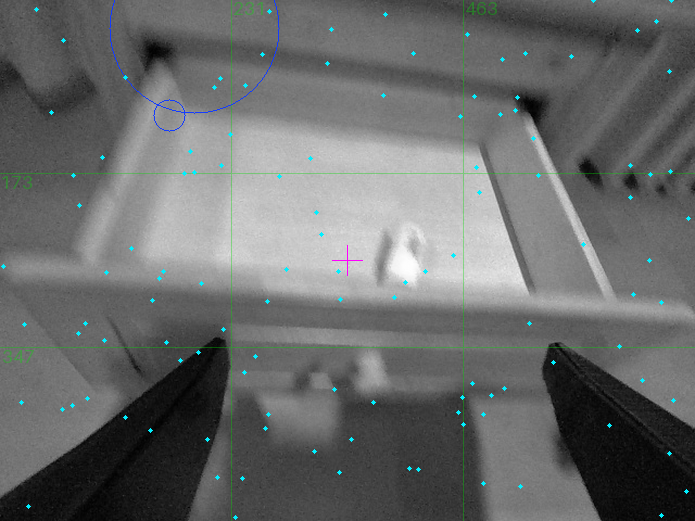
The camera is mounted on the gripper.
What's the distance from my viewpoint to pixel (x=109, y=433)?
It's about 0.069 meters away.
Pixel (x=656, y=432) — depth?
Roughly 0.069 meters from the viewpoint.
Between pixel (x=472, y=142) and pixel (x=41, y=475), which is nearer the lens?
Pixel (x=41, y=475), it seems.
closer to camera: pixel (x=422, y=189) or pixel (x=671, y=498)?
The nearer one is pixel (x=671, y=498).
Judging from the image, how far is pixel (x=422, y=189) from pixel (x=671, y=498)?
0.393 meters
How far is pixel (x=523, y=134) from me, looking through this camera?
About 0.430 meters from the camera.
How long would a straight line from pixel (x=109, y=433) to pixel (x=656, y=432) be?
0.088 meters
